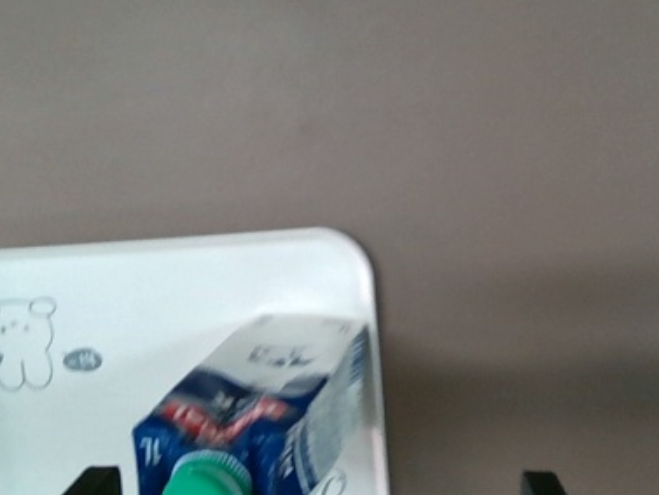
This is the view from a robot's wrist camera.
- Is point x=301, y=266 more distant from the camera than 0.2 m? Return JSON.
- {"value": true}
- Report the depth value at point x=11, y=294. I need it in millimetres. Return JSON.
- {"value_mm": 475}
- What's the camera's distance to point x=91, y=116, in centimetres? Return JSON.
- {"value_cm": 44.9}
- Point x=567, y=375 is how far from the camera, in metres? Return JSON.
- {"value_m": 0.411}
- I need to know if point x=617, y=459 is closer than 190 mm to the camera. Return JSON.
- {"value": false}
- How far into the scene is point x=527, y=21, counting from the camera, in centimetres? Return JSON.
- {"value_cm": 39.1}
